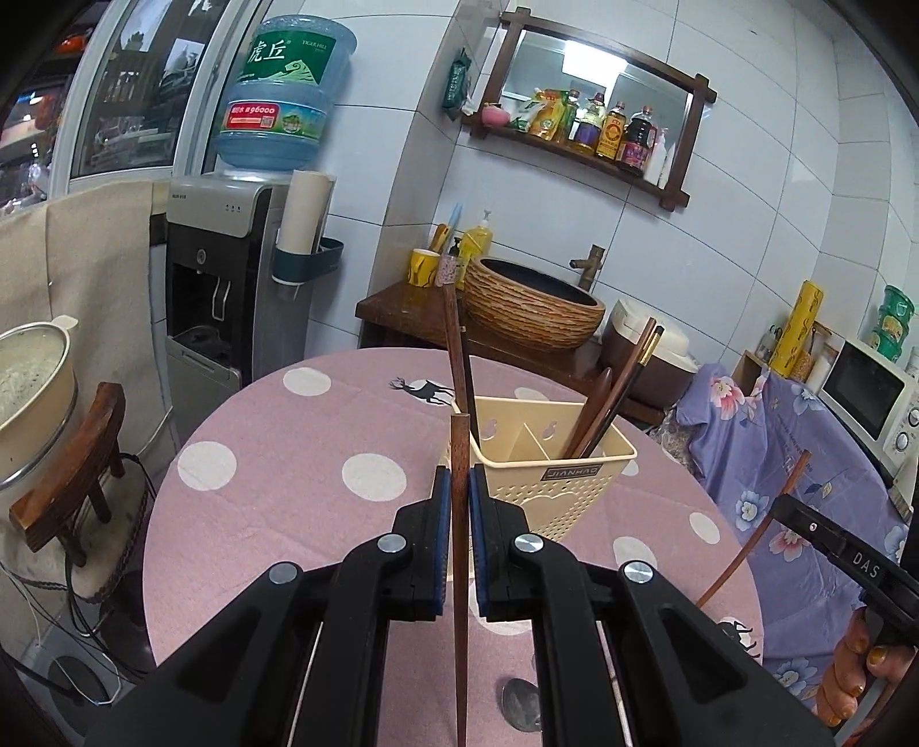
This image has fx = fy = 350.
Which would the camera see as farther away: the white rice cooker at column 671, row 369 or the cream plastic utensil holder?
white rice cooker
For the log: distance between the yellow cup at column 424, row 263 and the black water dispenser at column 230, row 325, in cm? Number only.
58.0
